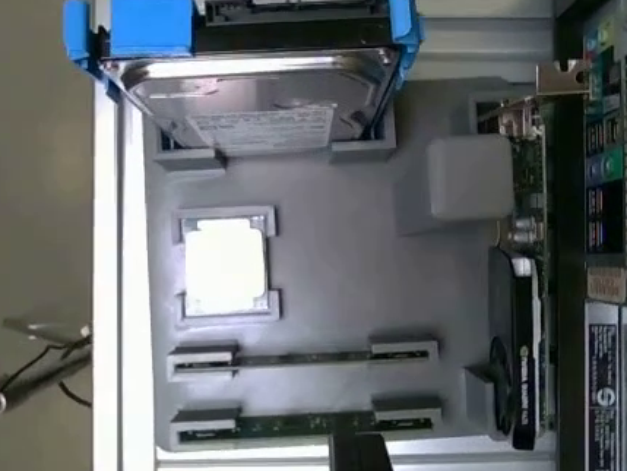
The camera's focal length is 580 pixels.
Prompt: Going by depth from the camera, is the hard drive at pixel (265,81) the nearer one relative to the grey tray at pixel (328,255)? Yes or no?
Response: yes

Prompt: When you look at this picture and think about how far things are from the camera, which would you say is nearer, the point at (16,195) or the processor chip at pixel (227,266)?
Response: the processor chip at pixel (227,266)

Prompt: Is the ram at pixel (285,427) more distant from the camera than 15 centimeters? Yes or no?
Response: yes

